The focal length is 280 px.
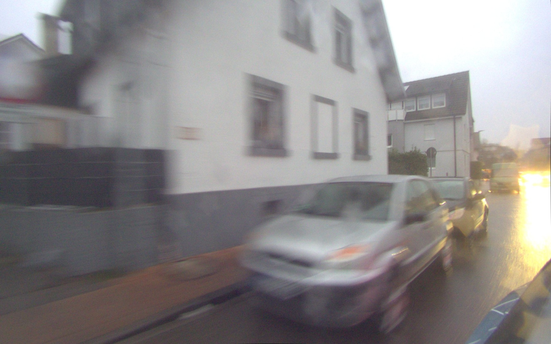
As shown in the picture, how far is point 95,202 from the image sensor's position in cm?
390

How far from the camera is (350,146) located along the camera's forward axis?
9.08 meters

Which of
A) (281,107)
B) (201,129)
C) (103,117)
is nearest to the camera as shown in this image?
(201,129)

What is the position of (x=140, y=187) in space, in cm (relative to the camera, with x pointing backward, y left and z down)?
(-424, 196, 27)

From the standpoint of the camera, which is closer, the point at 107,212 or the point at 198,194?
the point at 107,212

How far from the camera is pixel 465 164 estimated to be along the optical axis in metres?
24.7

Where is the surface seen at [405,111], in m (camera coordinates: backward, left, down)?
(-26.37, -12.33, -5.10)

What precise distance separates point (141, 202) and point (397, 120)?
86.8 feet

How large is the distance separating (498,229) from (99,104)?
11086mm

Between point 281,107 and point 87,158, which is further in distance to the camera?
point 281,107

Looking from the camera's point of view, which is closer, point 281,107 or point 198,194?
point 198,194

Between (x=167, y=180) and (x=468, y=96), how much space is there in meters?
28.3

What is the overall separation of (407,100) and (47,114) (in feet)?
91.5

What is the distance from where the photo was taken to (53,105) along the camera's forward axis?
8148mm

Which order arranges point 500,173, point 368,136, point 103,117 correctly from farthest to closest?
point 500,173, point 368,136, point 103,117

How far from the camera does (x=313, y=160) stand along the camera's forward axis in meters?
7.64

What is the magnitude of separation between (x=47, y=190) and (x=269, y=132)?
410 centimetres

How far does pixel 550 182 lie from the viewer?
32215 mm

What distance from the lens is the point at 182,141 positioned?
4.84 m

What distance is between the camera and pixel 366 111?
996 cm

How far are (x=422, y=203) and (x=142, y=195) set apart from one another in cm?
402

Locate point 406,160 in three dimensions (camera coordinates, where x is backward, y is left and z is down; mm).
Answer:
(-16431, -7790, -438)

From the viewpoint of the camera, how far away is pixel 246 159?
593cm
